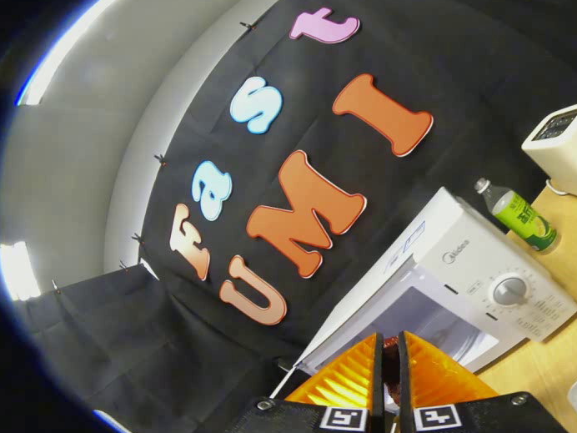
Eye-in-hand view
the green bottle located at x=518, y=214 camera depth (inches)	13
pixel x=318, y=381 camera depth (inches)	4
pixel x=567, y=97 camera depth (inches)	14
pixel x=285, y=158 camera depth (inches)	34
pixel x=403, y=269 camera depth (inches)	12
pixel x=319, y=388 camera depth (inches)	3
